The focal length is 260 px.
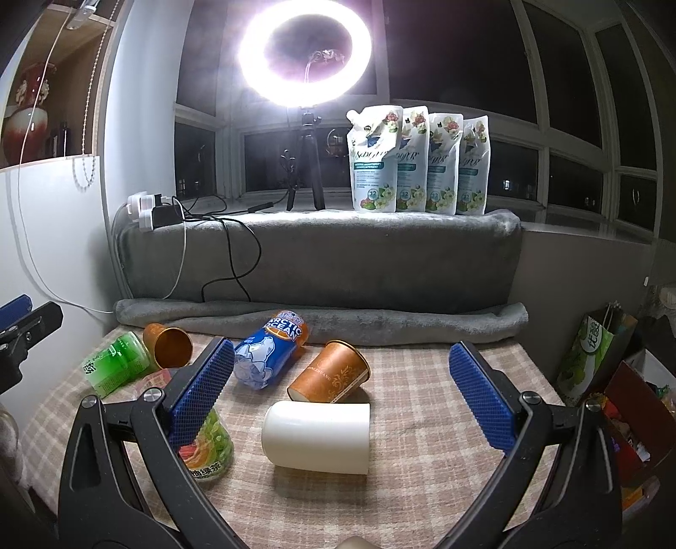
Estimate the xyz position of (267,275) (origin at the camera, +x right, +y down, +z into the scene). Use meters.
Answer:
(-0.123, 0.014, 0.433)

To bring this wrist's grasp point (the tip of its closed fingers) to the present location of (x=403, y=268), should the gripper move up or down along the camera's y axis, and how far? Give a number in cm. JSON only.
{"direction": "up", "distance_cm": 3.4}

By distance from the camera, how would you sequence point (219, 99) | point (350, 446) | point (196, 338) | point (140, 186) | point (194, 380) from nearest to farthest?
point (194, 380), point (350, 446), point (196, 338), point (140, 186), point (219, 99)

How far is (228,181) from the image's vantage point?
1097mm

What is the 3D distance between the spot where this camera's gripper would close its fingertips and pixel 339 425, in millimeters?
115

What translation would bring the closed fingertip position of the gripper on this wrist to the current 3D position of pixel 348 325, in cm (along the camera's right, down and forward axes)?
(1.2, 5.7, 27.8)

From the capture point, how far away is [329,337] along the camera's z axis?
408 mm

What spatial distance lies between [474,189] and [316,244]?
35.2 centimetres

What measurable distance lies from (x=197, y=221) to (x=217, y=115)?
2.848 ft

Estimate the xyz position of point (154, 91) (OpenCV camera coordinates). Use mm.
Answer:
(-549, -519, 485)

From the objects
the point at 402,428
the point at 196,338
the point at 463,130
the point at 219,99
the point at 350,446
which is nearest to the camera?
the point at 350,446

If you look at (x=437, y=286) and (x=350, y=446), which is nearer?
(x=350, y=446)

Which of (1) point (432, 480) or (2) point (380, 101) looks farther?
(2) point (380, 101)

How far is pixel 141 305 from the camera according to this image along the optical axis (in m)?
0.426

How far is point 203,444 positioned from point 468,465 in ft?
0.855

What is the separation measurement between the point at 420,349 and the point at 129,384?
1.553 feet

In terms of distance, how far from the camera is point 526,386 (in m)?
0.273

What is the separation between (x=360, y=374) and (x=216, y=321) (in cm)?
27.9

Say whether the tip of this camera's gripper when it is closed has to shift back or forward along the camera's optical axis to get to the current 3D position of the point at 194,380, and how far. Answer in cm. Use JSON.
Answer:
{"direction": "back", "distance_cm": 5.5}

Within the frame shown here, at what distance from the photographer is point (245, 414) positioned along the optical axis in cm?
27.2

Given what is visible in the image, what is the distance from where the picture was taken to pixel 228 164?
1067 mm

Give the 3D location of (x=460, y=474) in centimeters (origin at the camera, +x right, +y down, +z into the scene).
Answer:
(12.2, 20.8, 17.8)

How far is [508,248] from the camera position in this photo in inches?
15.37

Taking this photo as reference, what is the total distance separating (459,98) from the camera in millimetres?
956

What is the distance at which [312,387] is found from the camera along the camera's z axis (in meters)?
0.260

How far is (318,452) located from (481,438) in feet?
0.614
